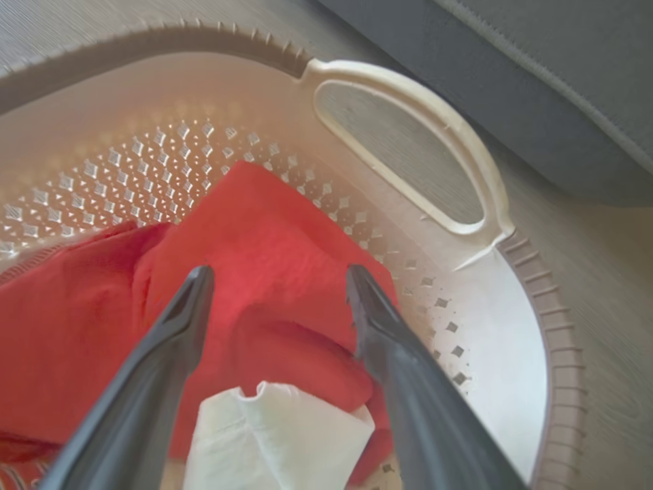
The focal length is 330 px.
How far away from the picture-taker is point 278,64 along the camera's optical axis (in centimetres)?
14.4

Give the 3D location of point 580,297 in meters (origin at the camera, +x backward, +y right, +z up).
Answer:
(-0.389, 0.277, -0.058)

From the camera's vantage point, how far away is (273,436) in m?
0.124

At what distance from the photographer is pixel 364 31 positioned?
1.186ft

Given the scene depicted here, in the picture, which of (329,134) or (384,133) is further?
(384,133)

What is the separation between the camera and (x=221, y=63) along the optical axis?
5.61 inches

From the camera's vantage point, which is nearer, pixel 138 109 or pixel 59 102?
pixel 59 102

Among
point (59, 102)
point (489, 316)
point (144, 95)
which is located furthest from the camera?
point (489, 316)

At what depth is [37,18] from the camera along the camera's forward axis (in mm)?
285

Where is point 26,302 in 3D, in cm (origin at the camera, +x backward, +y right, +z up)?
(-13.2, -13.2, -2.6)

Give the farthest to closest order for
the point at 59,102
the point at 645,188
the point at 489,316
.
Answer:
the point at 645,188
the point at 489,316
the point at 59,102

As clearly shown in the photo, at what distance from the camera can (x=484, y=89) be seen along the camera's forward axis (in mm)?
333

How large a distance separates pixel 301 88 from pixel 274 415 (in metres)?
0.138

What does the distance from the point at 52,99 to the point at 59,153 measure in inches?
0.95

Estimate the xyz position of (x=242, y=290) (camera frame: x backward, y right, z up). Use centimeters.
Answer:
(-13.4, -3.5, -1.9)

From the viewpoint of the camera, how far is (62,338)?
13.5cm

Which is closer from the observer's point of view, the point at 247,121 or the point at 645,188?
the point at 247,121

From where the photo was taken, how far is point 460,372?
0.169m

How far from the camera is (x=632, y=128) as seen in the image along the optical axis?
28.3 cm

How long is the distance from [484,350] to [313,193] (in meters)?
0.114

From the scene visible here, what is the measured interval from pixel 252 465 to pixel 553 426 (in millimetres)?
110

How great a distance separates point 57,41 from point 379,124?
1.123ft

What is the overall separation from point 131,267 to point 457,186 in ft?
1.128
